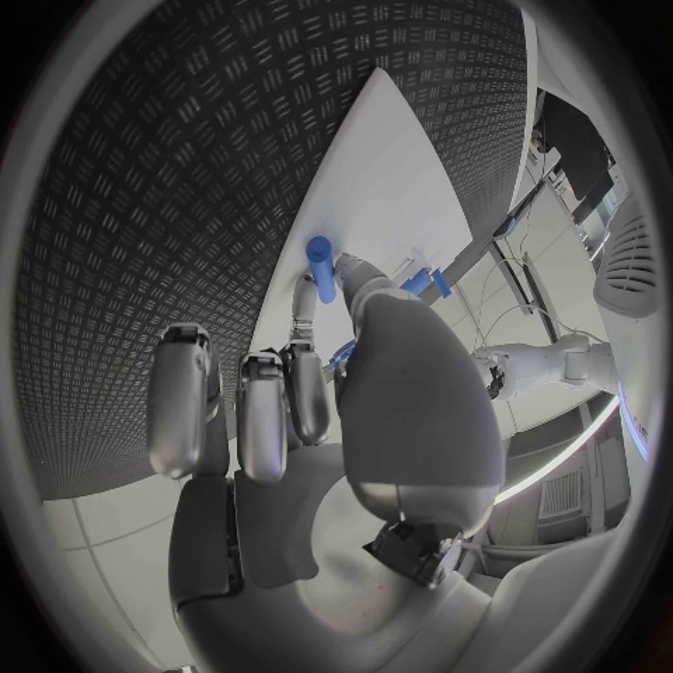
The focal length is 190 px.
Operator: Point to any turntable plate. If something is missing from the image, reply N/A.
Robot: N/A
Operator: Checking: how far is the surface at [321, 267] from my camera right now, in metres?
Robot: Depth: 0.105 metres.
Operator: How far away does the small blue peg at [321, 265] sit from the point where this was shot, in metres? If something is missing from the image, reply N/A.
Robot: 0.104 metres, roughly.
